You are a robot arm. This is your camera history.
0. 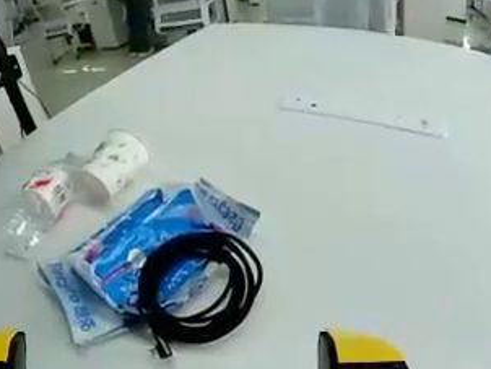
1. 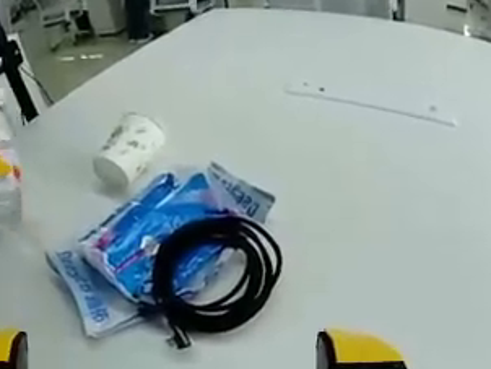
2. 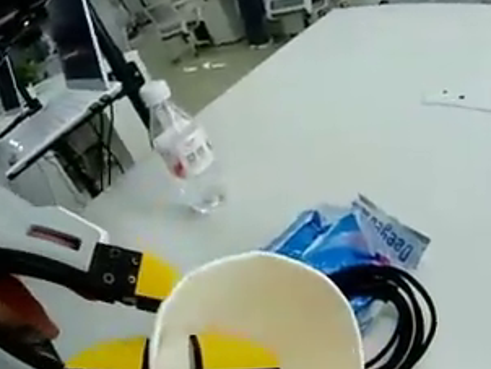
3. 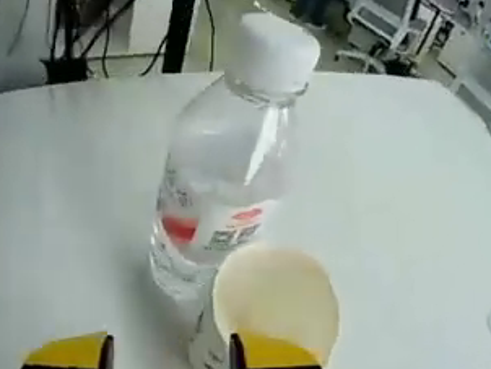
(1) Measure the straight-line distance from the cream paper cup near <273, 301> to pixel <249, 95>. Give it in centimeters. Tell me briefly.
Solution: That's roughly 9.7 cm.
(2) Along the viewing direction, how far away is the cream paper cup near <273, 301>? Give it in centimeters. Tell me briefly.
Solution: Maybe 16.1 cm.
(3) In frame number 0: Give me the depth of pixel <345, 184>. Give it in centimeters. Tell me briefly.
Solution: Estimated at 41.6 cm.
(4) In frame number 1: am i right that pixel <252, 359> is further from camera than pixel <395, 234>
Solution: No.
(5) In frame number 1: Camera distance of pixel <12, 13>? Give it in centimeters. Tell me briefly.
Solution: 395.2 cm.
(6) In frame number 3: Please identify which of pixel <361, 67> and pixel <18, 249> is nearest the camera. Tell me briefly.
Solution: Closer: pixel <18, 249>
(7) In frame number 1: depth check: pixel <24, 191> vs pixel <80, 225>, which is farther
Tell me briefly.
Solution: pixel <24, 191>
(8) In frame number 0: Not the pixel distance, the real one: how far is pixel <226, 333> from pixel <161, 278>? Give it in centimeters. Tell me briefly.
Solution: roughly 7.9 cm
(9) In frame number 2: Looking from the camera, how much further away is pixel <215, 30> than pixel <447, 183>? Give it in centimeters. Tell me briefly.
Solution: About 392.4 cm further away.
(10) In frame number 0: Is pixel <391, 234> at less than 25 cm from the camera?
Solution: No.
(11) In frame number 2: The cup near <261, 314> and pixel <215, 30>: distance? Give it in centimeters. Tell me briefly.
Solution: Best guess: 465.3 cm.
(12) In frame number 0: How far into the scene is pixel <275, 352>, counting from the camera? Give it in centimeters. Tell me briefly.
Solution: Pixel <275, 352> sits about 25.6 cm away.
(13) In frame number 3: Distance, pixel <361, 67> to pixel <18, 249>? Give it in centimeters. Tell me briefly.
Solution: 318.2 cm or so.
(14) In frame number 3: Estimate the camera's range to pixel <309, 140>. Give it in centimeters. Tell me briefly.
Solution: Approximately 39.9 cm.
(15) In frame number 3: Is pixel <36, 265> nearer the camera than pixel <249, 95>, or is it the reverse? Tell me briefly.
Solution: Going with pixel <249, 95>.
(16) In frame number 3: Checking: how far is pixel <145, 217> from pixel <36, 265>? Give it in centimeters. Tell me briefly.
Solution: Somewhere around 9.1 cm.
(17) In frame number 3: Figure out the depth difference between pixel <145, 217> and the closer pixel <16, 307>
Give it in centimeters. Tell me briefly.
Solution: The gap is 8.4 cm.
